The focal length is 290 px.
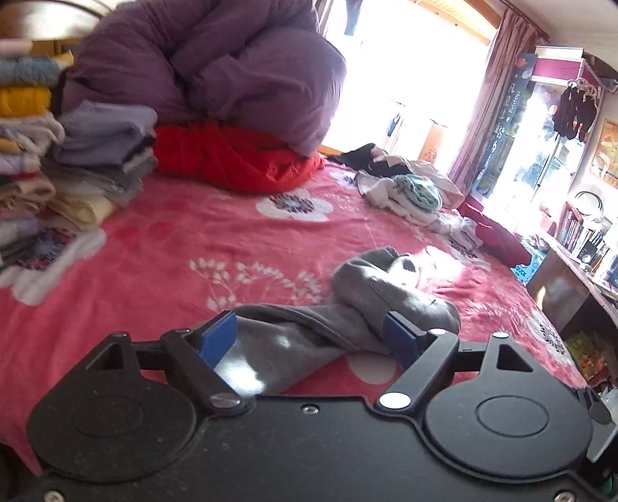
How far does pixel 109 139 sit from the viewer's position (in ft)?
1.169

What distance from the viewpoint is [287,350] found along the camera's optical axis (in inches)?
11.90

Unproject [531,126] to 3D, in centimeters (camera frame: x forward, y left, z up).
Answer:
(158.9, -172.3, 96.1)

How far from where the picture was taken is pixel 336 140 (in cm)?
347.6

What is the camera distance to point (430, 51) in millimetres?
2778

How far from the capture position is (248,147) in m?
0.682

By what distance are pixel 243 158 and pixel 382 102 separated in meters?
3.244

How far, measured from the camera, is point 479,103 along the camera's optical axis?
191.4 centimetres

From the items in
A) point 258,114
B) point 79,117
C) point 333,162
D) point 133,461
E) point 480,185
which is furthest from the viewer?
point 480,185

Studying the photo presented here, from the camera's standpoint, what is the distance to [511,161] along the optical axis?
70.49 inches

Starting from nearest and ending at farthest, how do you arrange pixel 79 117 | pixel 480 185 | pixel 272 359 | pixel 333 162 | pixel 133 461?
1. pixel 133 461
2. pixel 272 359
3. pixel 79 117
4. pixel 333 162
5. pixel 480 185

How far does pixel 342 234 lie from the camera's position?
0.651 metres

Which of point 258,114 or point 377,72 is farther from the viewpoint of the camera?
point 377,72

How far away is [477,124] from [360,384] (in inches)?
98.03

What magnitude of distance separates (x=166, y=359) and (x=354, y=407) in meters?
0.059

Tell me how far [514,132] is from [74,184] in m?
2.629

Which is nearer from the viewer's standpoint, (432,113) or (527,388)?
(527,388)

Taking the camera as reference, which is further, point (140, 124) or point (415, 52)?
point (415, 52)

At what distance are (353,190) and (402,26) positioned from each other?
3275mm

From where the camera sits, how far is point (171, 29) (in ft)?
1.706

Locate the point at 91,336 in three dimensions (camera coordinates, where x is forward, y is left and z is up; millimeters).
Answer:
(248, 250, -99)

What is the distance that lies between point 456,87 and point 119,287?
400.4cm

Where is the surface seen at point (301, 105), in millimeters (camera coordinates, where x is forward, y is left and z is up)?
(641, 23, 351)
